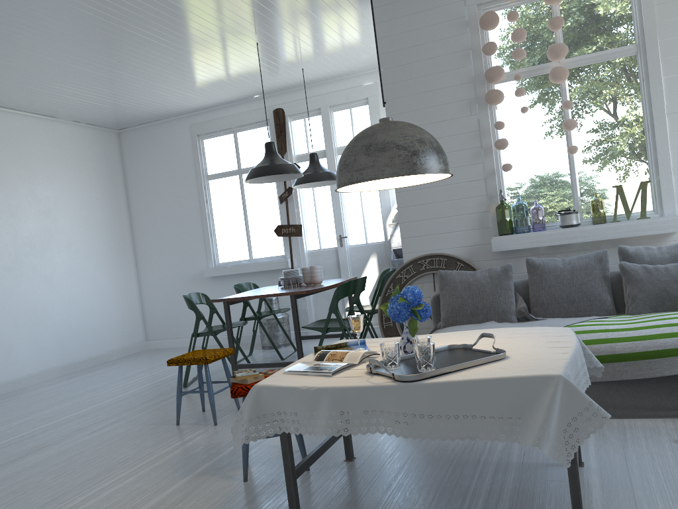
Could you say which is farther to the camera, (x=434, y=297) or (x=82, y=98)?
(x=82, y=98)

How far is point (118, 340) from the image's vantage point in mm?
9274

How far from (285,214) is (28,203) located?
351 centimetres

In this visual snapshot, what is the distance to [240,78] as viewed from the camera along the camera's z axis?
7765mm

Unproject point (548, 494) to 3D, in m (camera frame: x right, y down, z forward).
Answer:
(1.01, 1.10, 2.82)

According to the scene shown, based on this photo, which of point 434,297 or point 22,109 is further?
point 22,109

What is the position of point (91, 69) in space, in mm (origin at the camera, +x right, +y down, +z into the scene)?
(-2835, -2244, 6731)

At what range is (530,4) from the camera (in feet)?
17.0

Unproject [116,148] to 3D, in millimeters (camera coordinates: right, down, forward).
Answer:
(-3669, -1915, 9667)

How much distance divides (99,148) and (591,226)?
24.7 feet

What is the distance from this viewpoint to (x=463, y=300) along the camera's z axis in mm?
4849

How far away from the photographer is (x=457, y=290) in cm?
490

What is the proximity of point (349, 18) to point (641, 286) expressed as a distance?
3.93 m

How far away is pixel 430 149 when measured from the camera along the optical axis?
9.06 ft

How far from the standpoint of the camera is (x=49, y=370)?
8.00 meters

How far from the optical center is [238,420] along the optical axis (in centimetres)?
276

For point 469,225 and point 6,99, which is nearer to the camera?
point 469,225

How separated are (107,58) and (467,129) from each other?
13.2 ft

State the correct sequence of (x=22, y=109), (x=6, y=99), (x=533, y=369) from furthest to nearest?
(x=22, y=109) > (x=6, y=99) > (x=533, y=369)

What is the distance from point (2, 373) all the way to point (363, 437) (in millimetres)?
5546

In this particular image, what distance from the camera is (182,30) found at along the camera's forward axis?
19.5ft

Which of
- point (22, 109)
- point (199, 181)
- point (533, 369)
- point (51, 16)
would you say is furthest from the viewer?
point (199, 181)

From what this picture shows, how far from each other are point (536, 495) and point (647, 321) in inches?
70.8
